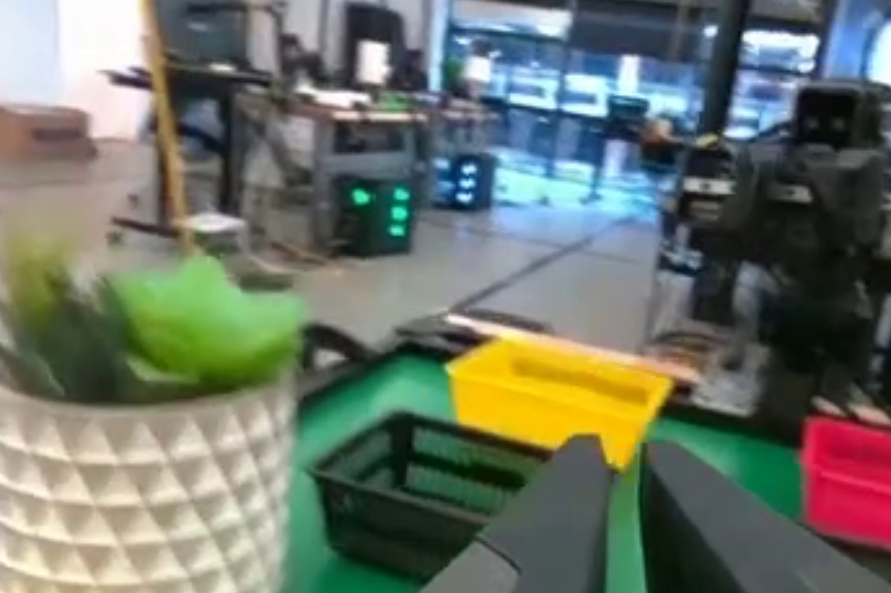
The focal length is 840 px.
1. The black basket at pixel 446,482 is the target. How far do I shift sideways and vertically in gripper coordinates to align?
left 0.071 m, down 0.218 m
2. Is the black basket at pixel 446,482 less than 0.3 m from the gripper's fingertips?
no
